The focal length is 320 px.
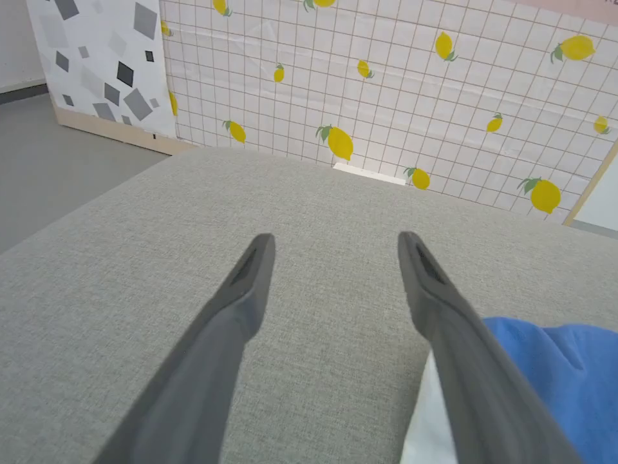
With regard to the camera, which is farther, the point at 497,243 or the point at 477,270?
the point at 497,243

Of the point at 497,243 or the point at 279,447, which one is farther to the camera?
the point at 497,243

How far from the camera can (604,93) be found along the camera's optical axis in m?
0.639

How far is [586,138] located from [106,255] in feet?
3.192

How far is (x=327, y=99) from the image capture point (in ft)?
2.767

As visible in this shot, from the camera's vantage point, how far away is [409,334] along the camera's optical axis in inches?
8.46

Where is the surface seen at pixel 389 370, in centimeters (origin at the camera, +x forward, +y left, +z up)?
(19.4, -5.0, -8.6)

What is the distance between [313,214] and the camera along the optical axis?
0.321 meters

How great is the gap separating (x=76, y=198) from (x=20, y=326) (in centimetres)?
87.2

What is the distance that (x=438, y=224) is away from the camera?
332 mm

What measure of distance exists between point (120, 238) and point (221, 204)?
3.70 inches

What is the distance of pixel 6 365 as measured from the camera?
7.30 inches

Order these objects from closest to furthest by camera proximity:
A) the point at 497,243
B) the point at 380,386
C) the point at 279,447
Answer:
the point at 279,447 → the point at 380,386 → the point at 497,243

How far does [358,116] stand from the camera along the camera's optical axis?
844 mm

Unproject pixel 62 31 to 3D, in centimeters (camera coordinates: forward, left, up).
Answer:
(97.1, 78.1, 63.6)

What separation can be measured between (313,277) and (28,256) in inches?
9.12

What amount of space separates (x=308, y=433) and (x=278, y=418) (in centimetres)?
1.7

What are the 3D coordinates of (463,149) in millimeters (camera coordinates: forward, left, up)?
(805, -413, 220)

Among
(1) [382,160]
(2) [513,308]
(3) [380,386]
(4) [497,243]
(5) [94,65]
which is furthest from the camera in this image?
(5) [94,65]

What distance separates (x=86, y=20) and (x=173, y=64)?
304 mm

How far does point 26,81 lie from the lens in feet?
4.601

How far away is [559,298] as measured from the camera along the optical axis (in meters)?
0.257

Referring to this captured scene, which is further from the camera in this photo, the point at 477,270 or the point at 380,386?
the point at 477,270
